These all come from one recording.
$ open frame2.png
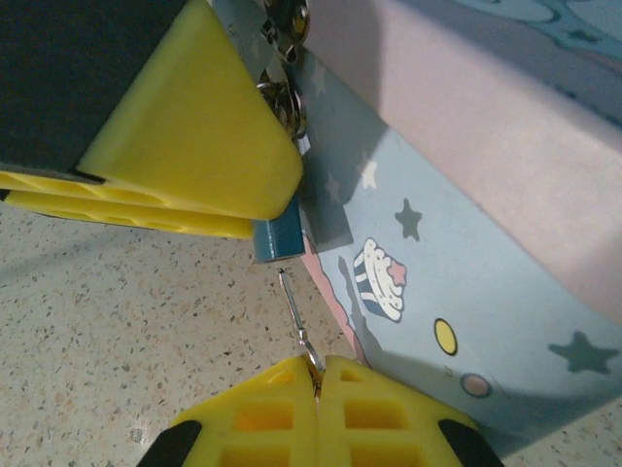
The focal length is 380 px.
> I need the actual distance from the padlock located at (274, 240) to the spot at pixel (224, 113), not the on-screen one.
2.9 centimeters
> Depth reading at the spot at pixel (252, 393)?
7.4 centimeters
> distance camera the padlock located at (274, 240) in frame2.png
8.4 centimeters
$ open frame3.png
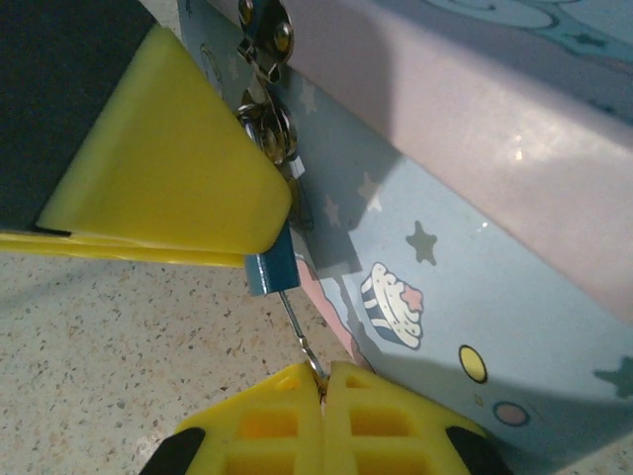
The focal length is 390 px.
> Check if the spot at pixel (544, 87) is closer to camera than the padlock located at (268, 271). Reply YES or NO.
YES
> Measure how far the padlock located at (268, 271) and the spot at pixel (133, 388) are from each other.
12.8 centimeters
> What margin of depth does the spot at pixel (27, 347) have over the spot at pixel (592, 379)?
15.1 centimeters
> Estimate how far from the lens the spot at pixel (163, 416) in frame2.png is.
15.4 centimeters
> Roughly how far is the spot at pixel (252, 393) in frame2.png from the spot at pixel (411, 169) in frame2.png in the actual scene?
5.1 centimeters
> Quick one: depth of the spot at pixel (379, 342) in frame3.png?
8.1 centimeters
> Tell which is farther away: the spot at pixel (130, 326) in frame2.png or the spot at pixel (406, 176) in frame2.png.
the spot at pixel (130, 326) in frame2.png
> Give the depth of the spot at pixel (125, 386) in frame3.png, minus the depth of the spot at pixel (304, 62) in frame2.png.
8.8 centimeters
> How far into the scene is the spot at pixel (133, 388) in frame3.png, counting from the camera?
16.9 centimeters
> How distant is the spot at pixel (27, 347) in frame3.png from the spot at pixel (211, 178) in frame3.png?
19.5 centimeters
